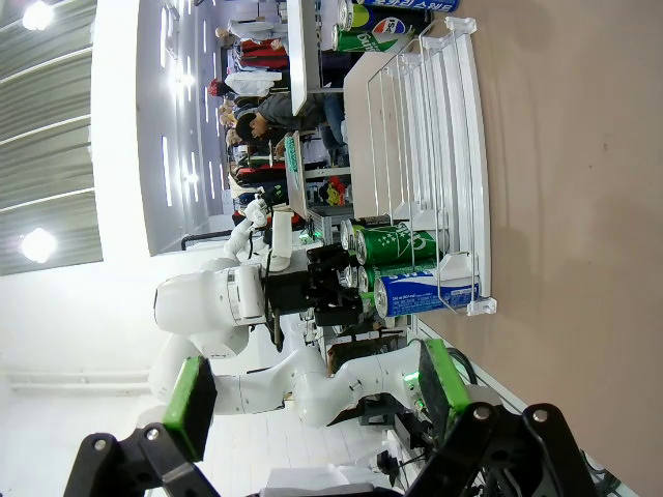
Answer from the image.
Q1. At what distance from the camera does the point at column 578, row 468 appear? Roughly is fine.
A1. roughly 0.07 meters

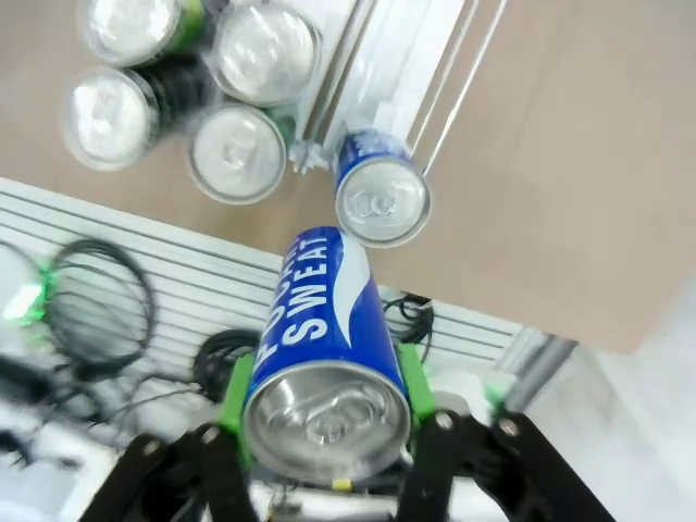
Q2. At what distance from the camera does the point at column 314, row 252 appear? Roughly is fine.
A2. roughly 0.18 meters

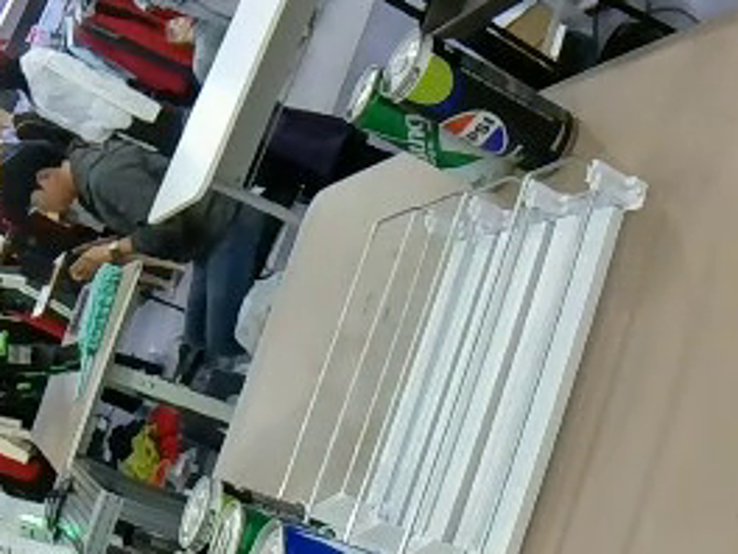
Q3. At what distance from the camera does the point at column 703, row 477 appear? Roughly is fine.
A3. roughly 0.48 meters

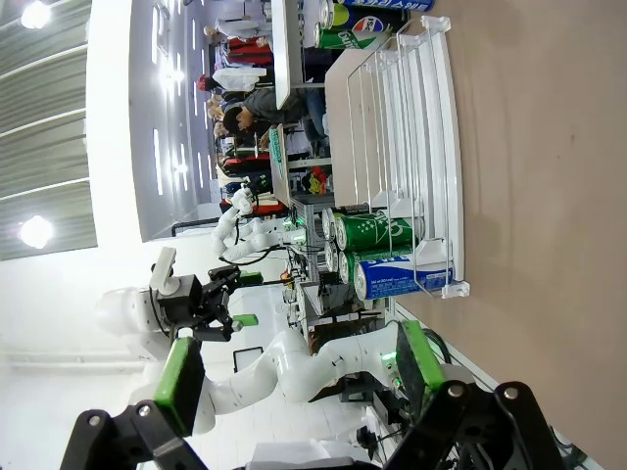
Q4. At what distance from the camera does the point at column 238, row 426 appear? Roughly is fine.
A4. roughly 3.32 meters

